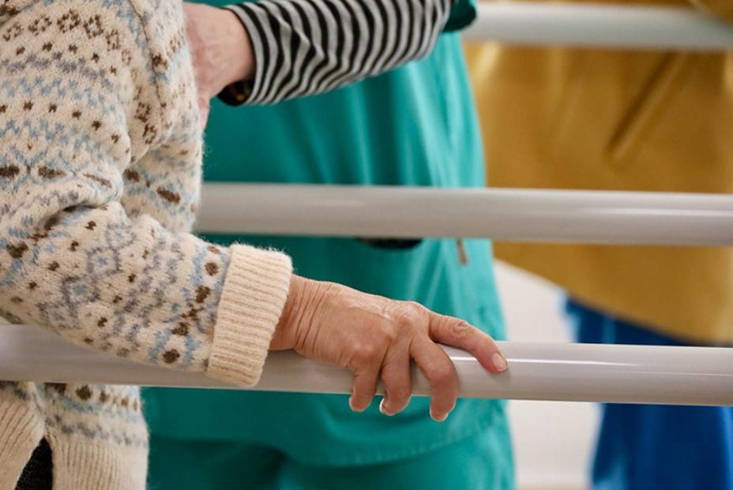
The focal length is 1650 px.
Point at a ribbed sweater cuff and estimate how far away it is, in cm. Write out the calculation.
Location: (249, 313)
Edges: (230, 381), (265, 250)
Size in pixels = √((265 − 230)² + (381 − 250)²) = 136 px
Actual size ≈ 10.0 cm
Distance = focal length × actual size / size in pixels = 1650 × 10.0 / 136 = 121.3 cm
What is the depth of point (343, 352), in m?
1.233
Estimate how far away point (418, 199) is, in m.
1.525
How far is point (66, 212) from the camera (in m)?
1.175
